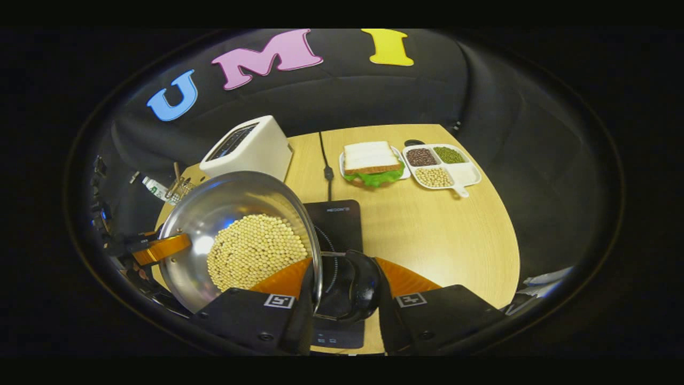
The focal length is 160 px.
Q1. Looking at this photo, what's the depth of the spot at pixel (225, 266)? A rough figure will do. Reply in plain English.
A1. The distance from the camera to the spot at pixel (225, 266) is 167 millimetres.

Q2. Going by depth from the camera, is the spot at pixel (246, 293) the nearer one relative to the spot at pixel (206, 199)? Write 1 for yes and 0 for no.
A2. 1

Q3. Can you tell how far the spot at pixel (279, 281) is from the camera? A rough figure will do. Reply in plain English.
A3. The spot at pixel (279, 281) has a depth from the camera of 93 millimetres.

Q4. what is distance between the spot at pixel (220, 203) and the spot at pixel (246, 293)
A rough figure will do. Reply in plain English.
A4. The Euclidean distance from the spot at pixel (220, 203) to the spot at pixel (246, 293) measures 189 millimetres.

Q5. Depth of the spot at pixel (469, 246) from the viewer? A rough figure will do. Reply in plain English.
A5. The depth of the spot at pixel (469, 246) is 220 millimetres.

Q6. Tell me the distance from the viewpoint to the spot at pixel (220, 203). A rough figure will do. Reply in plain English.
A6. The spot at pixel (220, 203) is at a depth of 188 millimetres.

Q7. Give the depth of the spot at pixel (237, 230) relative to the camera. A rough figure will do. Reply in plain English.
A7. Relative to the camera, the spot at pixel (237, 230) sits at a depth of 197 millimetres.

